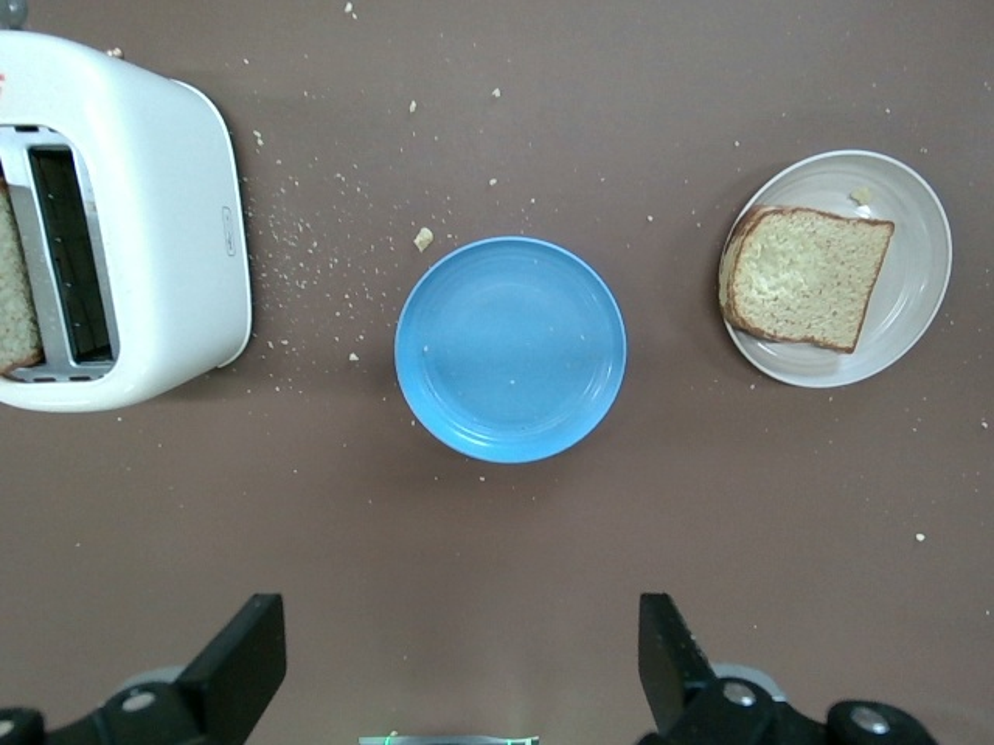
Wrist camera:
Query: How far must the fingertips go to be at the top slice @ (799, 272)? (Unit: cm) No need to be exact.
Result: 44 centimeters
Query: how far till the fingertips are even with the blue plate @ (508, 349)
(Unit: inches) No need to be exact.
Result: 15 inches
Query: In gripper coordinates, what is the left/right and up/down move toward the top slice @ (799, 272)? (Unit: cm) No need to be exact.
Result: 25 centimeters to the right, then 12 centimeters up
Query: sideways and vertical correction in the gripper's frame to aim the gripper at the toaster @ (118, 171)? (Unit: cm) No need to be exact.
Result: 21 centimeters to the left, then 17 centimeters up
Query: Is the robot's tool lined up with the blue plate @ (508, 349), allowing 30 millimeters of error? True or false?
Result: false
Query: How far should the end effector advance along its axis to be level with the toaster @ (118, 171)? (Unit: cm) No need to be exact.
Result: 20 centimeters
